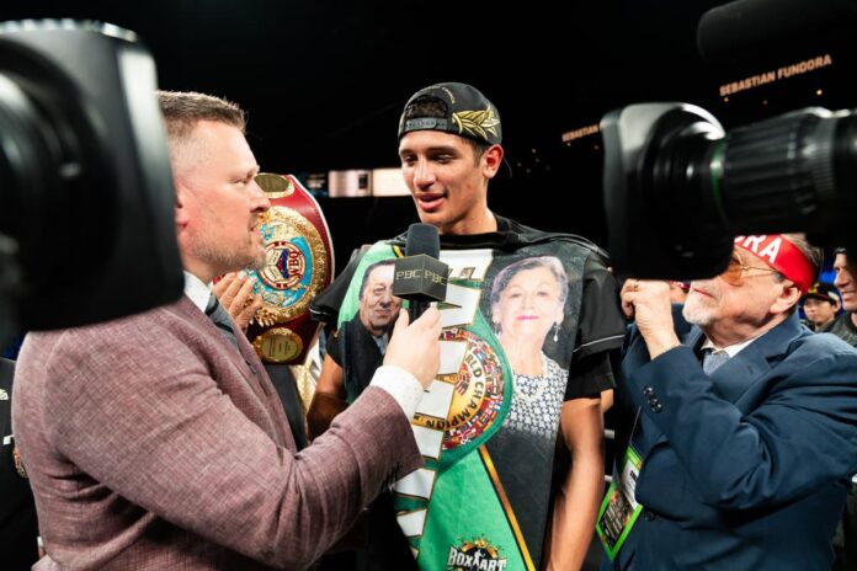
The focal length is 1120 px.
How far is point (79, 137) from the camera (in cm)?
116.0
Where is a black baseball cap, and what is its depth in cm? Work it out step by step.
Location: (453, 113)
Edges: (405, 106), (499, 119)
Size in the image = sqrt((499 - 405)**2 + (119 - 106)**2) = 95 px
Real size ~ 18.5 cm
Depth = focal length * real size / size in the image = 1120 * 18.5 / 95 = 218.1 cm
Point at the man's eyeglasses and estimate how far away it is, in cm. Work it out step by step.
Location: (740, 270)
Edges: (720, 275), (776, 270)
Size in the image = sqrt((776 - 720)**2 + (275 - 270)**2) = 56 px
Real size ~ 10.9 cm
Depth = focal length * real size / size in the image = 1120 * 10.9 / 56 = 218.0 cm
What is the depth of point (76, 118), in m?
1.16
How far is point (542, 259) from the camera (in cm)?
212.9
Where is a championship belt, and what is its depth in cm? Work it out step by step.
Location: (289, 271)
Edges: (282, 362), (294, 177)
Size in the image = sqrt((294 - 282)**2 + (362 - 177)**2) = 185 px
Real size ~ 39.9 cm
Depth = focal length * real size / size in the image = 1120 * 39.9 / 185 = 241.6 cm
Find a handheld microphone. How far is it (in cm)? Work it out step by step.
Location: (420, 271)
Edges: (413, 321), (424, 224)
Size in the image = sqrt((424 - 413)**2 + (321 - 224)**2) = 98 px
Real size ~ 17.0 cm
Depth = focal length * real size / size in the image = 1120 * 17.0 / 98 = 194.3 cm
